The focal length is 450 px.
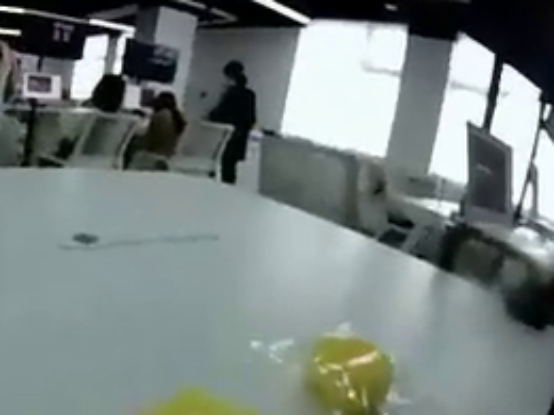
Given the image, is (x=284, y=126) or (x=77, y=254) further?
(x=284, y=126)

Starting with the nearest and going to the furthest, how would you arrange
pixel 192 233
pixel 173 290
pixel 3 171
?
1. pixel 173 290
2. pixel 192 233
3. pixel 3 171

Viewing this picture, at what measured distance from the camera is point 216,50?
19.472 feet

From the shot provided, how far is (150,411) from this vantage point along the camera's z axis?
0.225 metres

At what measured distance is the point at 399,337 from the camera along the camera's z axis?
0.529 meters

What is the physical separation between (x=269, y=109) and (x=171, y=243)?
16.539 ft

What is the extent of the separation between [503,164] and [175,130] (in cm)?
247.9

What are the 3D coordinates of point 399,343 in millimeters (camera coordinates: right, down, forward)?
(152, 156, 509)

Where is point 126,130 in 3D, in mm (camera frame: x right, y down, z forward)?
(-890, -479, 2606)

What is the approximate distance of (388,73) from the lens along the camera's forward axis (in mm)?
4727

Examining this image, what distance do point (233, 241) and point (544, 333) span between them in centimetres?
60.1

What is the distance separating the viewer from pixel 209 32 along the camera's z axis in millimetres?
5986

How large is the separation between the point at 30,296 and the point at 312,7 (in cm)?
528.4

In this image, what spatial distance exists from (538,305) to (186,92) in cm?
583.9

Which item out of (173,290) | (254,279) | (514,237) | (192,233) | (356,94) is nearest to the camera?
(173,290)

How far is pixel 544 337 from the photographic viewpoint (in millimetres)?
683

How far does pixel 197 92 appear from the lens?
610.8 cm

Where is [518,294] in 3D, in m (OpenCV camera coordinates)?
(0.511, 0.158, 0.828)

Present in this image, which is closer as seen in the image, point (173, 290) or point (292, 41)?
point (173, 290)

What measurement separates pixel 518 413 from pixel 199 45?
636.5 centimetres

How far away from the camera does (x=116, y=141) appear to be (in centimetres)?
258.5

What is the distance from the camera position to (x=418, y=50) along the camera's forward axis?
4513 millimetres

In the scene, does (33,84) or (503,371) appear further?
(33,84)
